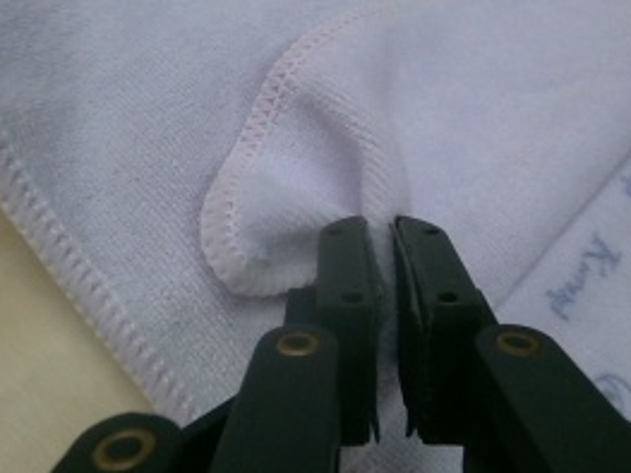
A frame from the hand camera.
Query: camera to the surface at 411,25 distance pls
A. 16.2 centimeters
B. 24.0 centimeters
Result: A
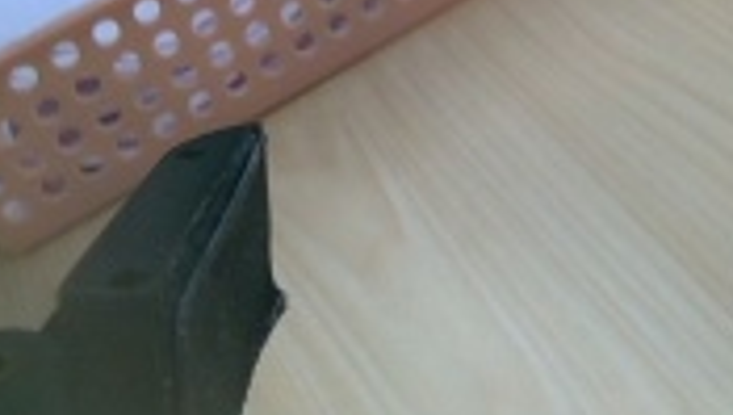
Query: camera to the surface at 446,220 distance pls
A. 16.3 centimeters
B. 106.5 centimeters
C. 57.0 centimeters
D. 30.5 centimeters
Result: D
